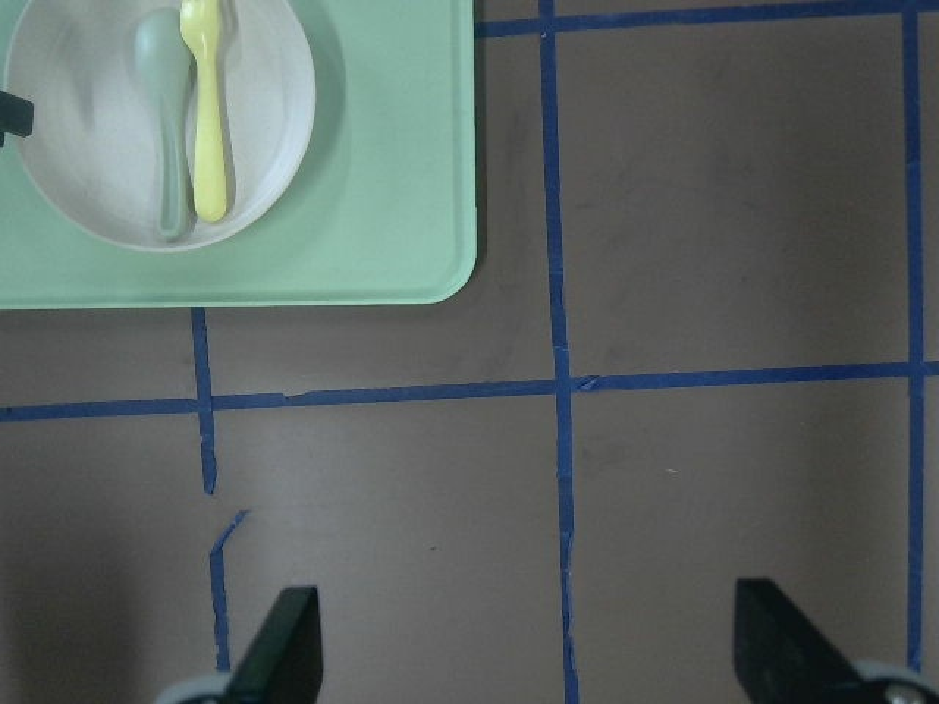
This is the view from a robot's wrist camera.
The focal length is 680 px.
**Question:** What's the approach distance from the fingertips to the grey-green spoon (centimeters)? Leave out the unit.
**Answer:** 29.3

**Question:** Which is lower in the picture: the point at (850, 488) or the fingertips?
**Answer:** the fingertips

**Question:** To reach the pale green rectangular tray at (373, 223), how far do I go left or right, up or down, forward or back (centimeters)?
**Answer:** left 8.1, up 11.4, forward 30.5

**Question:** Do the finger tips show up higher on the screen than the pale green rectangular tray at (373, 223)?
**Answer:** no

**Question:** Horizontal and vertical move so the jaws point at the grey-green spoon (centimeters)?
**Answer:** left 21.2, up 22.1

